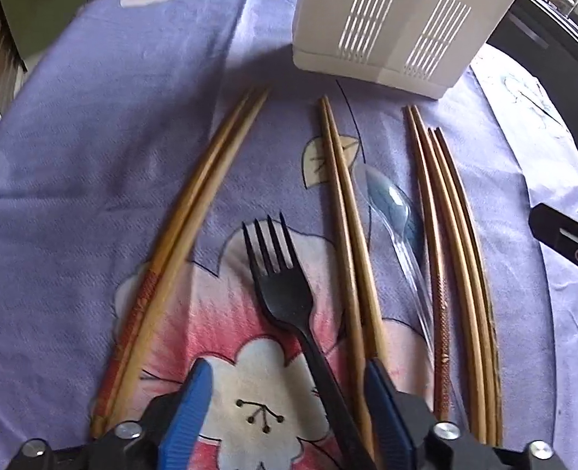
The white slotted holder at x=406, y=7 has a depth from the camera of 7.1in.
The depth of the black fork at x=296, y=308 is 6.2in.
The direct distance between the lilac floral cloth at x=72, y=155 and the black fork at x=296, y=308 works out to 6.6in.
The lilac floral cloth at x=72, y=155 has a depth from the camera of 7.0in.
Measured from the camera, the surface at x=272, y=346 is 5.9in away.
